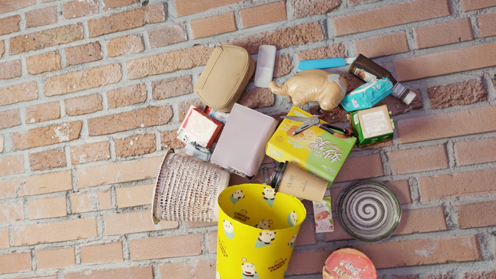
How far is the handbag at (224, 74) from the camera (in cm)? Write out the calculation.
Opposite edges: (242, 47), (208, 106)
Real span ~ 21.2 cm
Span in pixels = sqrt((242 - 208)**2 + (106 - 47)**2) = 68 px
Focal length ~ 360 px
Distance from the camera = focal length * real span / span in pixels = 360 * 21.2 / 68 = 112.2 cm
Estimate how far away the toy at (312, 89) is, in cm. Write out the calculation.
Opposite edges: (269, 83), (344, 96)
Real span ~ 22.6 cm
Span in pixels = sqrt((344 - 269)**2 + (96 - 83)**2) = 76 px
Distance from the camera = focal length * real span / span in pixels = 360 * 22.6 / 76 = 107.1 cm
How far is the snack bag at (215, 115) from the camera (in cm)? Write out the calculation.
Opposite edges: (204, 111), (227, 118)
Real span ~ 7.8 cm
Span in pixels = sqrt((227 - 204)**2 + (118 - 111)**2) = 24 px
Distance from the camera = focal length * real span / span in pixels = 360 * 7.8 / 24 = 117.0 cm
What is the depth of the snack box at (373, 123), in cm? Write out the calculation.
Opposite edges: (351, 130), (394, 121)
Real span ~ 12.2 cm
Span in pixels = sqrt((394 - 351)**2 + (130 - 121)**2) = 44 px
Distance from the camera = focal length * real span / span in pixels = 360 * 12.2 / 44 = 99.8 cm
